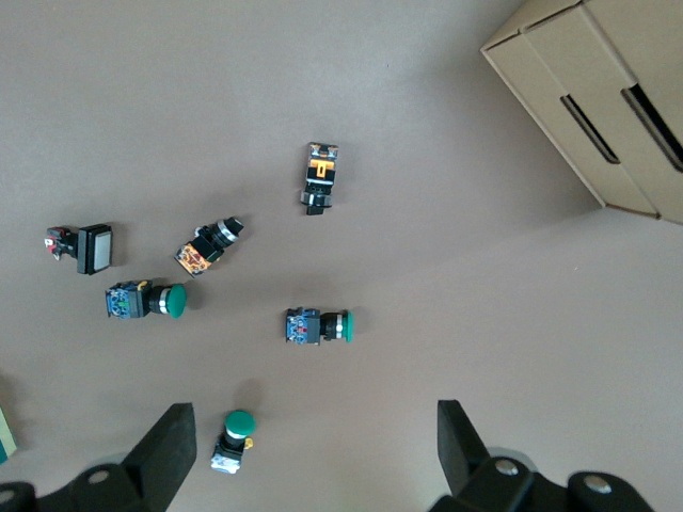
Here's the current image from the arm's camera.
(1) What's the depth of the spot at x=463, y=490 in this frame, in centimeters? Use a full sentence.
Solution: The spot at x=463, y=490 appears at a camera distance of 9.6 cm.
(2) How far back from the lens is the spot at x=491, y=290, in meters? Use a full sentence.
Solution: From where the picture was taken, the spot at x=491, y=290 is about 0.516 m away.
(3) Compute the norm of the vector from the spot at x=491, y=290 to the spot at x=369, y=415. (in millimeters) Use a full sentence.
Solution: distance from the spot at x=491, y=290 to the spot at x=369, y=415 is roughly 230 mm
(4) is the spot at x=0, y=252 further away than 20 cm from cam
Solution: Yes
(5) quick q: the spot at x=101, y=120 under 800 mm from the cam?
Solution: Yes
